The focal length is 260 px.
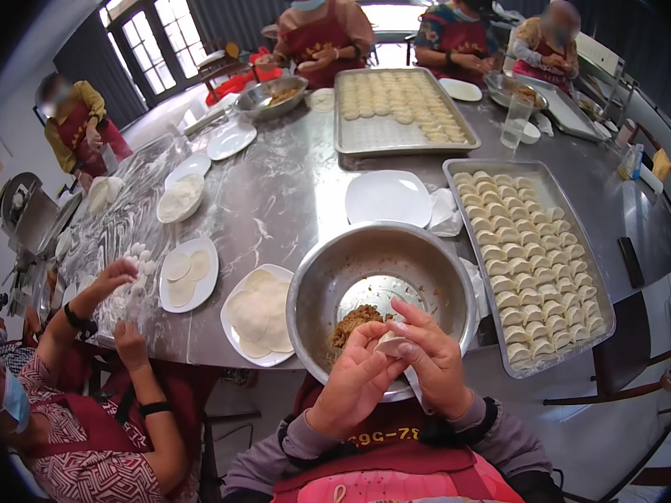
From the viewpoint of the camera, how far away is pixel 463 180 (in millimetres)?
522

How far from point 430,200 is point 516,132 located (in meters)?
0.411

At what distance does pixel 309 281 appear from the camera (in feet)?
1.358

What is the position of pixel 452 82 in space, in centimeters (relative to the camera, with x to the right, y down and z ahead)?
(41.6, -62.4, 71.9)

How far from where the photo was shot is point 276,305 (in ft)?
1.470

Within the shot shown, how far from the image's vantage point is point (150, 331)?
0.473 metres

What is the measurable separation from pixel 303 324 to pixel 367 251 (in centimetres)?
17.8

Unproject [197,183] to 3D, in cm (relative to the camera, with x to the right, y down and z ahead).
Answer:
(-37.2, -18.4, 60.2)

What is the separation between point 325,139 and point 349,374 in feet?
2.121

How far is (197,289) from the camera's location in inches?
19.65

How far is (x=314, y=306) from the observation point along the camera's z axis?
1.374ft

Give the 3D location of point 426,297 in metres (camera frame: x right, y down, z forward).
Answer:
(0.161, 0.081, 0.433)

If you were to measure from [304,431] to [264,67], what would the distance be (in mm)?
1041

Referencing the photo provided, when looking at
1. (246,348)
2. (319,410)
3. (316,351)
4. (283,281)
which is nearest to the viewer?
(319,410)

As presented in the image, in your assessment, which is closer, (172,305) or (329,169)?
(172,305)

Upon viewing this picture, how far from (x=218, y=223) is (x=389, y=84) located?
29.46 inches

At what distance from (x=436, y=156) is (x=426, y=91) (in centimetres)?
34.8

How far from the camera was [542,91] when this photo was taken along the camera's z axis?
0.721 metres

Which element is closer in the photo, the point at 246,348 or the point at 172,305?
the point at 246,348

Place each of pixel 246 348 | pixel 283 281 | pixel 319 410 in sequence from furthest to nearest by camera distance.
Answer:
pixel 283 281 → pixel 246 348 → pixel 319 410

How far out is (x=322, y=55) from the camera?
0.761 m

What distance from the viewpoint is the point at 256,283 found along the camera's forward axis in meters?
0.484
